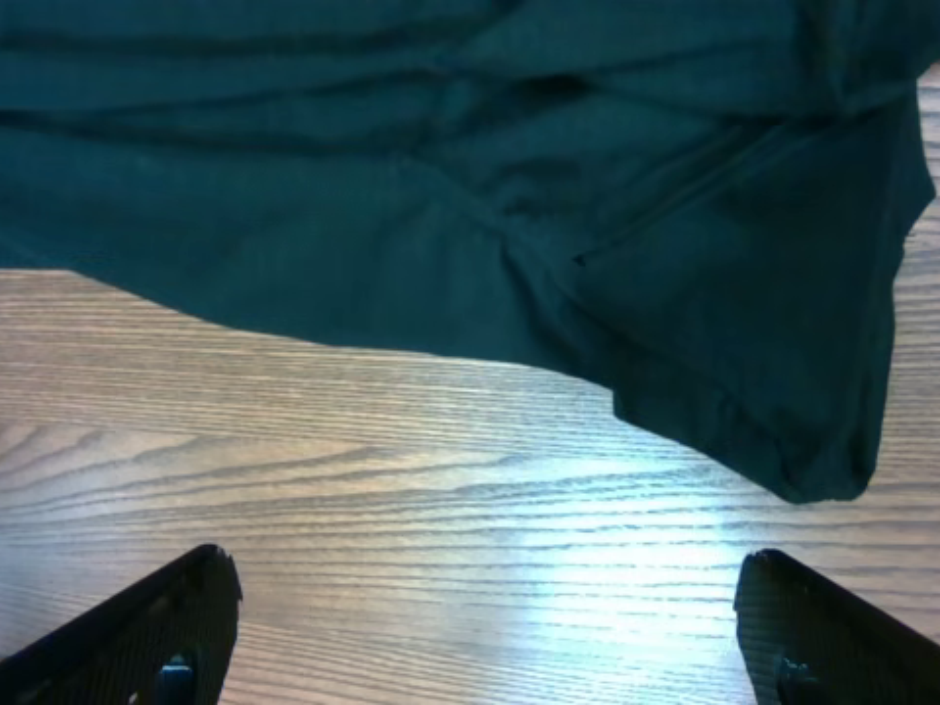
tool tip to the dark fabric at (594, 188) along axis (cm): 18.4
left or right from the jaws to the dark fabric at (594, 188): right
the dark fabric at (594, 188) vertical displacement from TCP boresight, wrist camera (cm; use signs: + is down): -2.5
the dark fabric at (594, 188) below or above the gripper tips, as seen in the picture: above
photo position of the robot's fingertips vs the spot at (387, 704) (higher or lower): higher
